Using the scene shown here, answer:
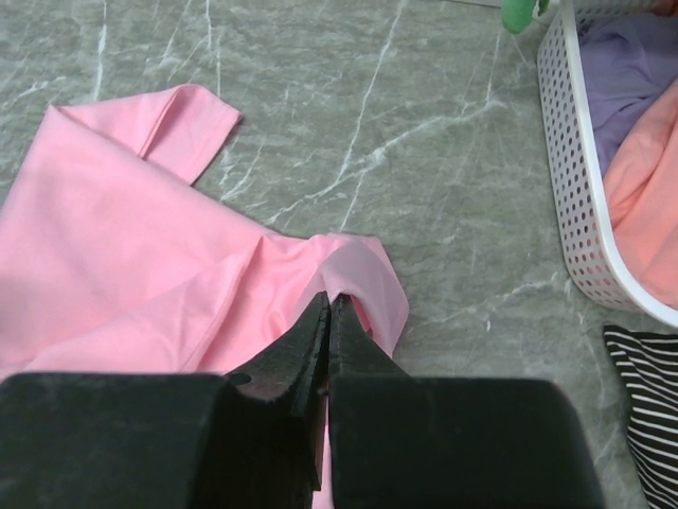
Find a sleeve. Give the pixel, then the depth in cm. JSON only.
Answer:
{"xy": [192, 121], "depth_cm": 38.2}

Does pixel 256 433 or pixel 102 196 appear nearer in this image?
pixel 256 433

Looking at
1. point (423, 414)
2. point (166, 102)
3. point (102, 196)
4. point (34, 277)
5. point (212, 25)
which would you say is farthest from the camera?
point (212, 25)

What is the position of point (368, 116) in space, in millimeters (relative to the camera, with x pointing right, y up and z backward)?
(20, 133, -406)

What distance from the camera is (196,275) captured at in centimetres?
33.4

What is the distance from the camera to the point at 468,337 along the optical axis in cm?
36.4

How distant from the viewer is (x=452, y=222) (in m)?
0.39

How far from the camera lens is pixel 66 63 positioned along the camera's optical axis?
38.2 centimetres

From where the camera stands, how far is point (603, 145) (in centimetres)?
37.0

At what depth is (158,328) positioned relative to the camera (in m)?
0.30

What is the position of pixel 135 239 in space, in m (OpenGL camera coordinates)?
(-0.178, 0.011, -0.347)

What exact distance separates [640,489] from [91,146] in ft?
1.83

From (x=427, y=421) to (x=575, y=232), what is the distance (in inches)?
14.99

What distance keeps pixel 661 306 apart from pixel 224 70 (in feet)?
1.38

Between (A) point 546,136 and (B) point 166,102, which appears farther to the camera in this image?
(A) point 546,136

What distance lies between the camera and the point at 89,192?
13.89 inches

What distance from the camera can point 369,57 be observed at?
16.65 inches

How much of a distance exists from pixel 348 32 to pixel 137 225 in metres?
0.28
